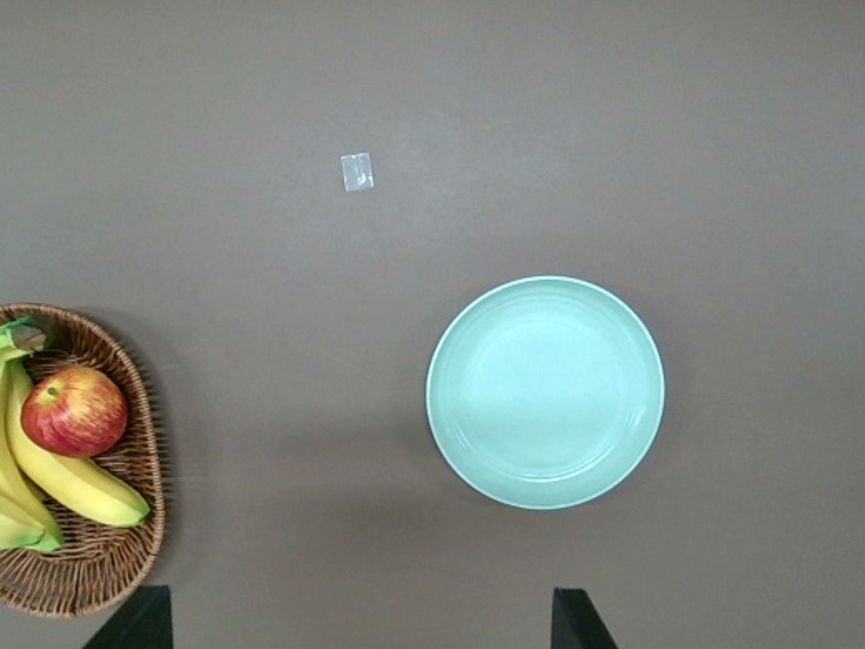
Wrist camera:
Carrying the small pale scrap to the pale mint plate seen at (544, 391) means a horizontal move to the right in the frame.
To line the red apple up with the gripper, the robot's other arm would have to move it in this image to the right.
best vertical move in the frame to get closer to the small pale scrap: up
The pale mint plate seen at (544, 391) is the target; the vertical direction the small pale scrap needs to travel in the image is down.
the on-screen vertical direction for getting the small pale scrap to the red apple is down
